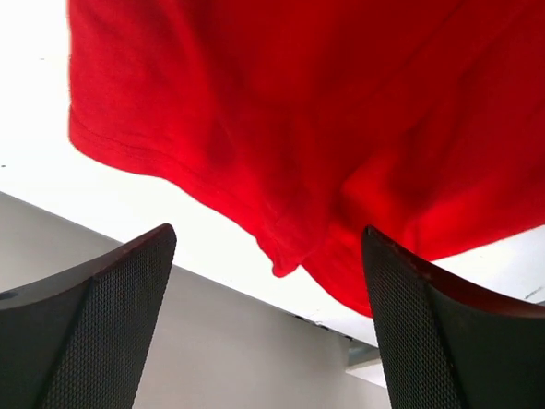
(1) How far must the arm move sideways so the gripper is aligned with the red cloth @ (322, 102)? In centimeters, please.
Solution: Right by 2.1 centimeters
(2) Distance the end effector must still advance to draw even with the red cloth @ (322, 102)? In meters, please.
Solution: 0.026 meters
